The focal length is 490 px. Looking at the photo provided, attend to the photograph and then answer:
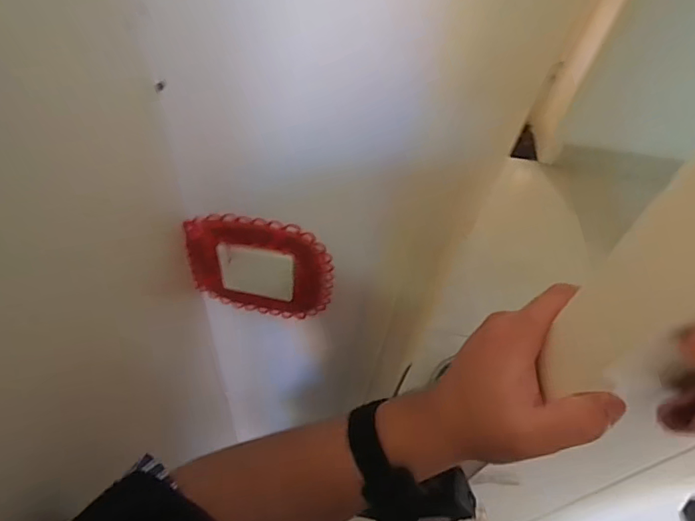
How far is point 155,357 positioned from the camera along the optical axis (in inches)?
20.93

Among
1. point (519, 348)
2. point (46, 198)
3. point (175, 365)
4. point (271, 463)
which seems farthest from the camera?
point (175, 365)

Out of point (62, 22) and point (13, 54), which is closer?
point (13, 54)

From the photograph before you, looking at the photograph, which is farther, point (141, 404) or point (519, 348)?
point (141, 404)

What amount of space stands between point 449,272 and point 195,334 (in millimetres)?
332

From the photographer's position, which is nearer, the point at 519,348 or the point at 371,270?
the point at 519,348

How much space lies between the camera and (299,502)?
1.169 ft

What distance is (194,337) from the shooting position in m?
0.614

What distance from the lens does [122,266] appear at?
20.03 inches

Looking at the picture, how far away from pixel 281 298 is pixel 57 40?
36.8 centimetres

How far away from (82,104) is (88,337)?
10.49 inches

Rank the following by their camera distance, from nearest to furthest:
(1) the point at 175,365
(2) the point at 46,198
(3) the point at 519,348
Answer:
(3) the point at 519,348 → (2) the point at 46,198 → (1) the point at 175,365

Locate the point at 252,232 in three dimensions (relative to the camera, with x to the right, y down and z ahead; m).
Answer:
(-0.096, -0.027, 0.489)

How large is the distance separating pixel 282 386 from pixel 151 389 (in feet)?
0.876

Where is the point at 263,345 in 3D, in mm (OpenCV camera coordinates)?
(-128, 129, 728)

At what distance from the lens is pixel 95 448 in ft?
1.292

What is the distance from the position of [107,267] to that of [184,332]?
148mm

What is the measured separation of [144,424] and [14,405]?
229 millimetres

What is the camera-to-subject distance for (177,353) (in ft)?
1.887

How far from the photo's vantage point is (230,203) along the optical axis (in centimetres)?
48.8

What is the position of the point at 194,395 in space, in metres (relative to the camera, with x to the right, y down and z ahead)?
(-0.194, 0.170, 0.602)

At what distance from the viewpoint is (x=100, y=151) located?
0.527 m

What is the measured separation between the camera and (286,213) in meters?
0.498
